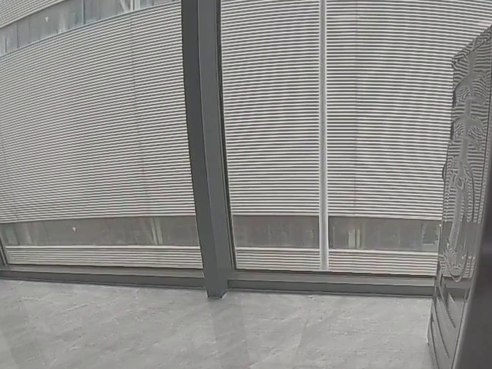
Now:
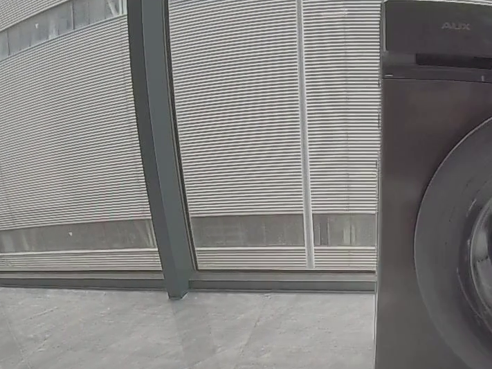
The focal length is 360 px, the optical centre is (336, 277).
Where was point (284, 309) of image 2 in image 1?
[331, 311]
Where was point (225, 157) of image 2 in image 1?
[273, 156]
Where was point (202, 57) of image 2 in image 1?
[254, 53]
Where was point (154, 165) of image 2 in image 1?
[202, 160]
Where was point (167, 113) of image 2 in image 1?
[217, 110]
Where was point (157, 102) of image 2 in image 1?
[207, 96]
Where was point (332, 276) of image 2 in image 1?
[375, 279]
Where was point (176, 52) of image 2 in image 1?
[226, 46]
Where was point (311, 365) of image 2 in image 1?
[369, 368]
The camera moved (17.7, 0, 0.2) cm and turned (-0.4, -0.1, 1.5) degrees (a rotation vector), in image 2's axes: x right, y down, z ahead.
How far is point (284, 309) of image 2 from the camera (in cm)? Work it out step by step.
Match in image 1: (331, 311)
Lens distortion: small
With the camera's turn undone = (331, 311) rotated by (0.4, 0.1, -1.5) degrees = (332, 309)
Disparity in x = 332 - 284 = 48 px
Pixels from centre = 332 - 336 = -4 px
Depth = (focal length * move right - pixels from centre * move ahead) / disparity = (360 * 17.7 - (-4) * 0.2) / 48 = (6372 - (-0.8)) / 48 = 6372.8 / 48 = 132.8 cm
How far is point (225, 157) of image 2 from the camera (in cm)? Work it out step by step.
Match in image 1: (273, 156)
Lens distortion: too large to triangulate
Depth by eye ~ 131.1 cm
